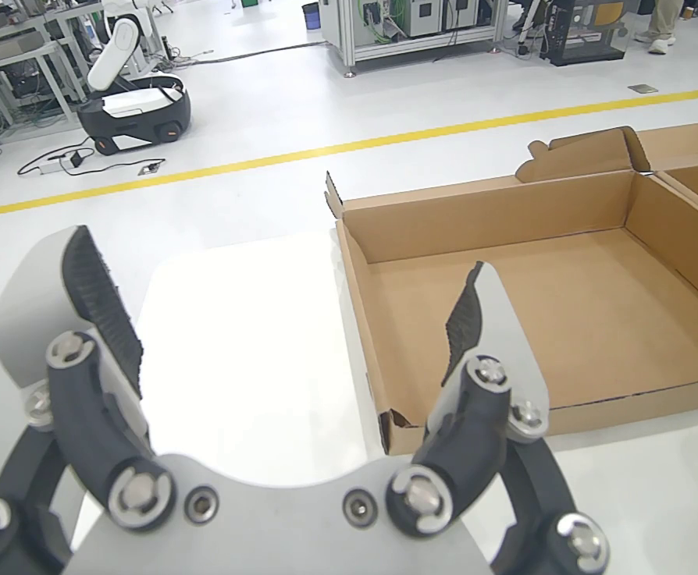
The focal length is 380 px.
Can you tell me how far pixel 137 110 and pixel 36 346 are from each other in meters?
2.63

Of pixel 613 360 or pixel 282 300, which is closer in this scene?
pixel 613 360

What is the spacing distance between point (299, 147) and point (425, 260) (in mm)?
1900

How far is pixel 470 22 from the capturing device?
108.65 inches

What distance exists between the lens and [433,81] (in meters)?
2.59

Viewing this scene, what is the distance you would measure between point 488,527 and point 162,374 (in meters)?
0.29

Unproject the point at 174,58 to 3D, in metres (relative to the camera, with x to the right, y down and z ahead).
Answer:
(-1.946, -2.598, 3.707)

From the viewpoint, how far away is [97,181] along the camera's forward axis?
2028 millimetres

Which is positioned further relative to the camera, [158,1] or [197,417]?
[158,1]

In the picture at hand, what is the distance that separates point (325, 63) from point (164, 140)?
1.66m

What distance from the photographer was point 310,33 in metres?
3.88

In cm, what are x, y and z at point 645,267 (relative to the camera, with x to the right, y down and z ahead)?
(29.0, -2.0, 40.6)

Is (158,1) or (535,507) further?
(158,1)

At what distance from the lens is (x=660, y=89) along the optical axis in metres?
2.29

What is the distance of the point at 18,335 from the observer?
0.07m

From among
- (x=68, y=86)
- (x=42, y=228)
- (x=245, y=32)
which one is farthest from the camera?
(x=245, y=32)

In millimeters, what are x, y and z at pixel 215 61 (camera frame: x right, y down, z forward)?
(-1358, -2353, 3476)

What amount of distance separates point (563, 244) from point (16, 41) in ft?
12.28

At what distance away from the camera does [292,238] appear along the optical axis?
0.48 metres

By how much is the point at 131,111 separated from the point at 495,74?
2452 millimetres

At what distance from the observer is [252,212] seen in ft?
5.68

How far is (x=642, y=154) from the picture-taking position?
0.42m

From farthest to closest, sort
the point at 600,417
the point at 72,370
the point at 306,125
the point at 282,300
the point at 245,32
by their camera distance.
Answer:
1. the point at 245,32
2. the point at 306,125
3. the point at 282,300
4. the point at 600,417
5. the point at 72,370
